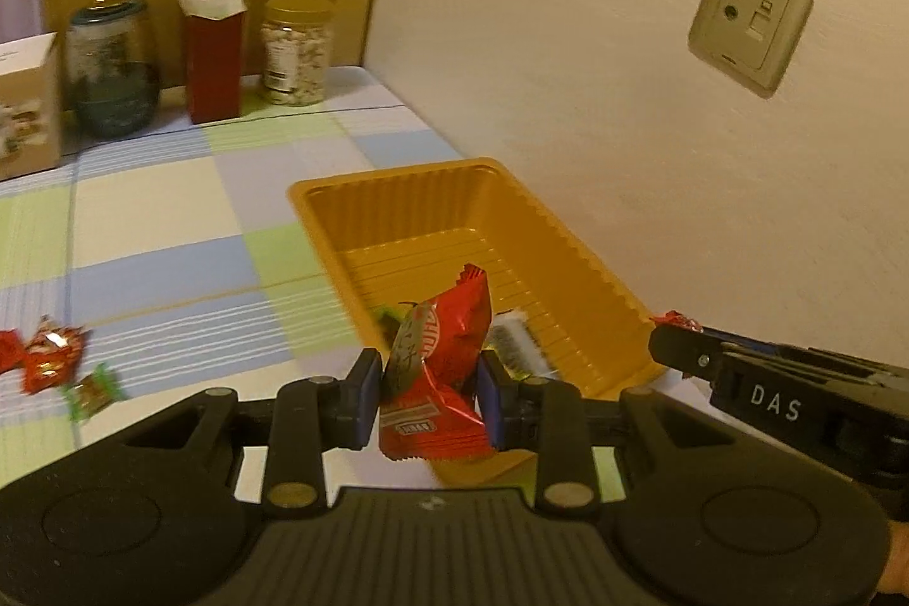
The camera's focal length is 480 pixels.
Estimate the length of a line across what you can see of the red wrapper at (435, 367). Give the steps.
True span ≈ 5.2 cm
Opposite edges: (435, 297), (435, 459)
Span in the image = 459 - 297 = 162 px
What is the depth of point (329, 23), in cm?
58.2
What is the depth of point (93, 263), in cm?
35.0
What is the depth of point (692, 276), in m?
0.370
